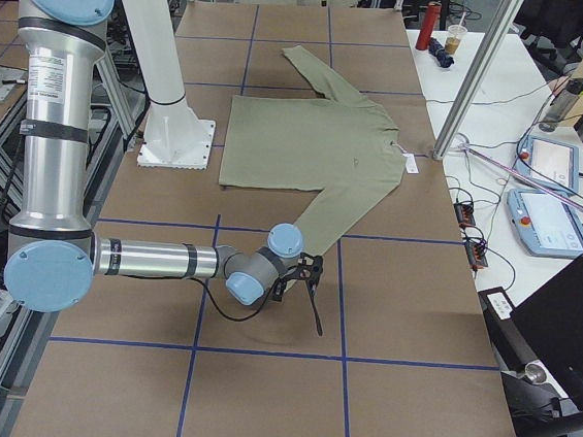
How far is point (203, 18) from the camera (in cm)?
207.0
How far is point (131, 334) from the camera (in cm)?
104.1
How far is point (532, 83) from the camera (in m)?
1.906
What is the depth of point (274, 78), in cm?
174.5
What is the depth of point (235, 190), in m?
1.347
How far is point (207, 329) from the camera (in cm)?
105.3
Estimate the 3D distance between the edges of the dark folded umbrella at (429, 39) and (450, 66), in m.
0.220
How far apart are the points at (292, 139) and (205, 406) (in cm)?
101.6
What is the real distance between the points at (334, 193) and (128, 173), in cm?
74.9
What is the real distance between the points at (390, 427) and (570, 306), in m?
0.480
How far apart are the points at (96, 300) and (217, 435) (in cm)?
51.3
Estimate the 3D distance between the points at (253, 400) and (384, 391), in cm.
32.9
